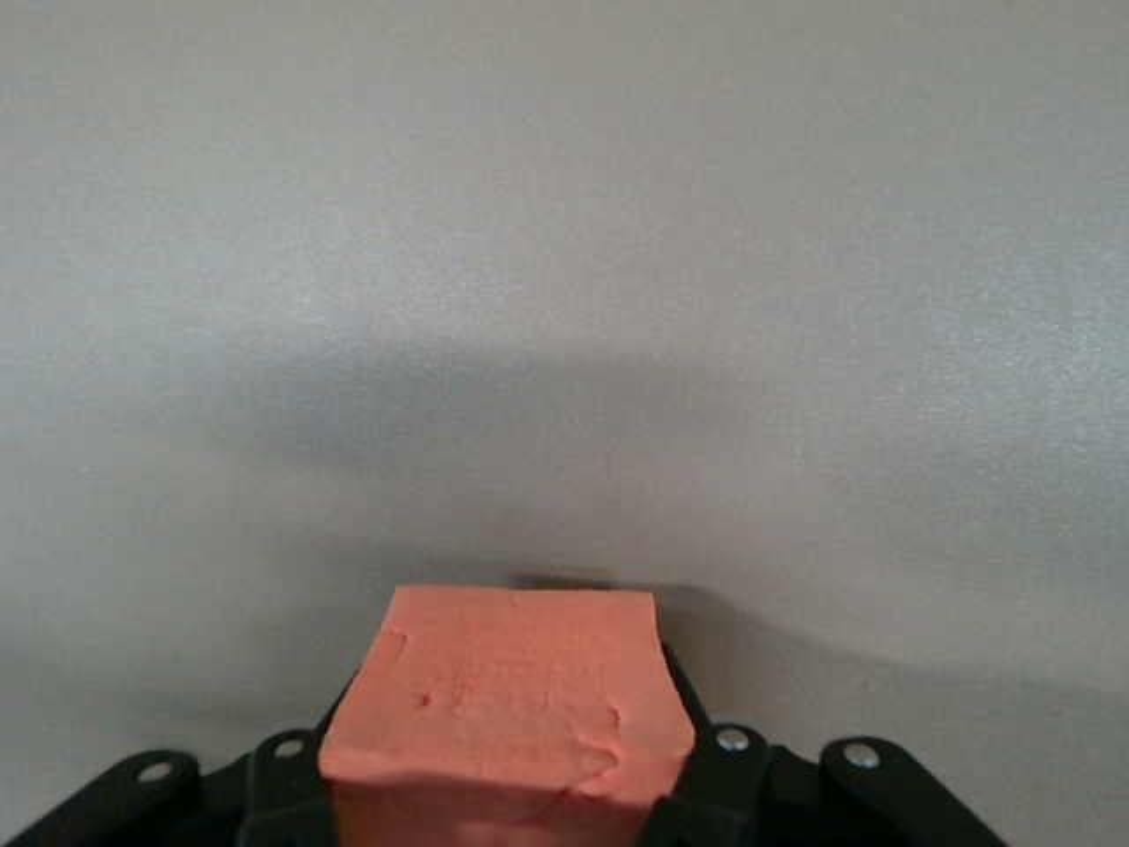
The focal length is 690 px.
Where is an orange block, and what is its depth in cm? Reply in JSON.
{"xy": [507, 719], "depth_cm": 11.7}
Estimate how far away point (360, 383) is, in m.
0.195
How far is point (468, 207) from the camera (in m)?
0.184
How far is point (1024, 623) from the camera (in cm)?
15.9
